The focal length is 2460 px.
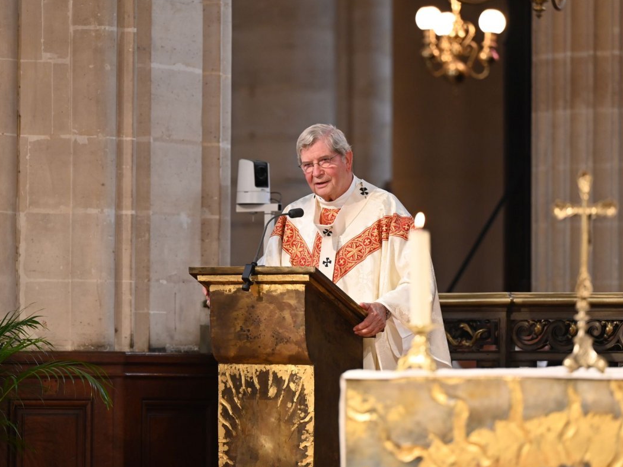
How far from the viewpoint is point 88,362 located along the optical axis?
12396 mm

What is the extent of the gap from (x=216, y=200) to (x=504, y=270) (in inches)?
458

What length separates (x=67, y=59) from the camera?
12.9m

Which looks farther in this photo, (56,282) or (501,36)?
(501,36)

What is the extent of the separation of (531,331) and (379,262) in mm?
3250

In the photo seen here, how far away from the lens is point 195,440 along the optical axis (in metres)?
12.8

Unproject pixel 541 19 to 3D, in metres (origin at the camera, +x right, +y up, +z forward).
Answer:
(1.99, 1.85, 21.30)

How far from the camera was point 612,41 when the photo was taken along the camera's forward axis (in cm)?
2029

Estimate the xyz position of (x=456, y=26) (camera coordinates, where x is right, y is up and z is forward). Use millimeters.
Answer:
(1321, 1879, 22394)

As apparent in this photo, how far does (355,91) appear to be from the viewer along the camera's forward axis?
25829 mm

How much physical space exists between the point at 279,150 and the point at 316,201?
41.8ft

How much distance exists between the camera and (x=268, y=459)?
361 inches

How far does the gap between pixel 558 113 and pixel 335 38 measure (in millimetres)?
5237

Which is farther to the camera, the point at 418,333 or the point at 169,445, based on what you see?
the point at 169,445

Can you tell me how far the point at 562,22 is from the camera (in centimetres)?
2080

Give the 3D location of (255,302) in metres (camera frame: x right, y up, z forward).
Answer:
(-0.21, -0.26, 9.16)

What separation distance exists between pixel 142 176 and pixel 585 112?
26.2 ft

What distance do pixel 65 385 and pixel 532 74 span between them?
1015cm

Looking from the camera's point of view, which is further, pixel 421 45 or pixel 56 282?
pixel 421 45

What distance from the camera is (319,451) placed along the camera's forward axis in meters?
9.22

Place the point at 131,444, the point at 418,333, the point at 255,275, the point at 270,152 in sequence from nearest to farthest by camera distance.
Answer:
the point at 418,333 < the point at 255,275 < the point at 131,444 < the point at 270,152

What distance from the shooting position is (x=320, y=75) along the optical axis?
24469 mm

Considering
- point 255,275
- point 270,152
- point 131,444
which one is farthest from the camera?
point 270,152
